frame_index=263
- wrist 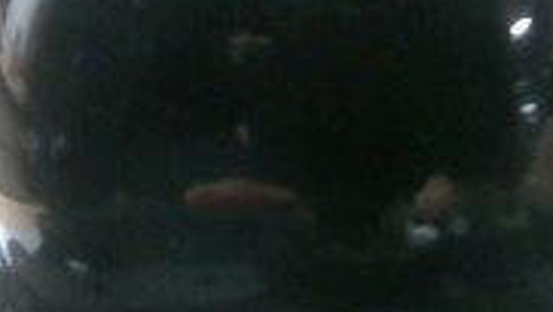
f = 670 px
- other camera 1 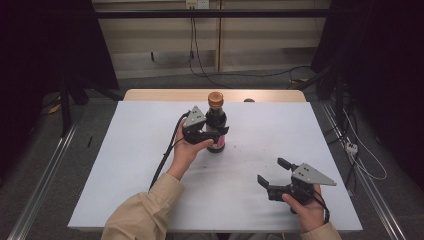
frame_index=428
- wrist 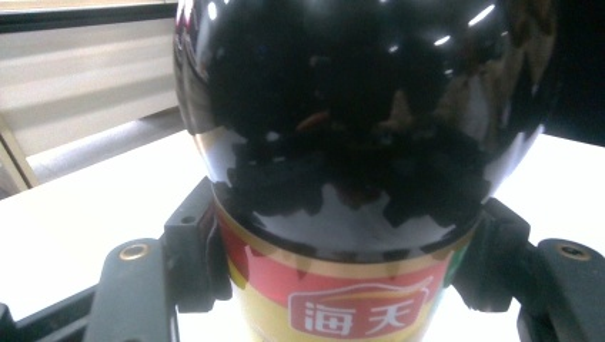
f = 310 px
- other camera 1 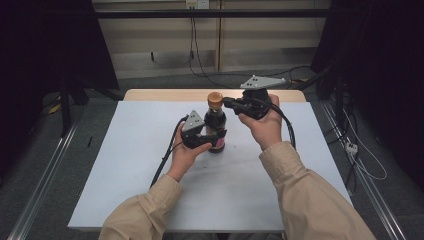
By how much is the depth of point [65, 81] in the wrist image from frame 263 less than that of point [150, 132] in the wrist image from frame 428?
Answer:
1.560 meters
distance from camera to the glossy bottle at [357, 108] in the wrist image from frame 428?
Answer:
0.043 meters
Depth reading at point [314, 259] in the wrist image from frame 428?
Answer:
0.060 meters
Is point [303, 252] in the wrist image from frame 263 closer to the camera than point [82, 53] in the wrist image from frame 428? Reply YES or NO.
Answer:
YES
